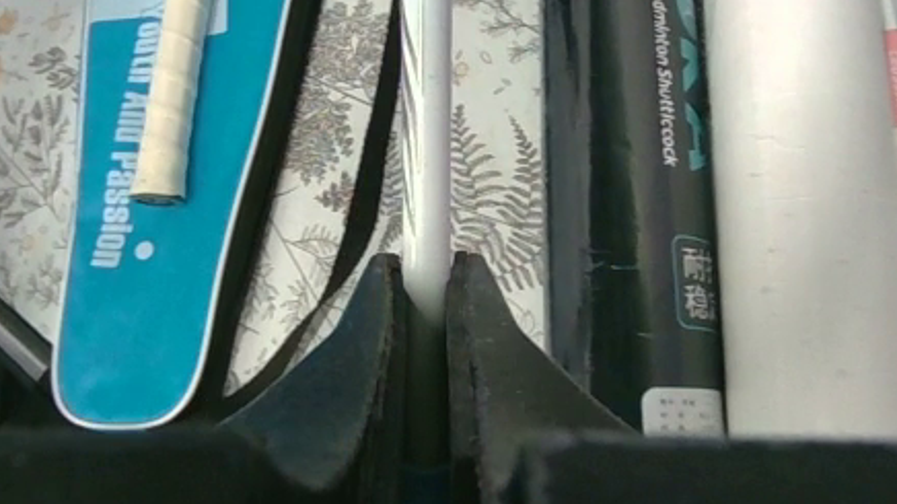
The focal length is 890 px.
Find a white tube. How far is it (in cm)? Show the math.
Position in the image: (821, 354)
Opposite edges: (709, 56), (879, 47)
Span in pixels = √((879 - 709)² + (56 - 47)²) = 170 px
Real span ≈ 6.1 cm
Distance from the camera = focal length × real span / span in pixels = 890 × 6.1 / 170 = 31.9 cm
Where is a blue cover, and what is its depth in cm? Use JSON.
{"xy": [155, 272], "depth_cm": 47.1}
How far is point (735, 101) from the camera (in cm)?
33.2
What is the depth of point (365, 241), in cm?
44.0
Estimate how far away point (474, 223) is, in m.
0.424
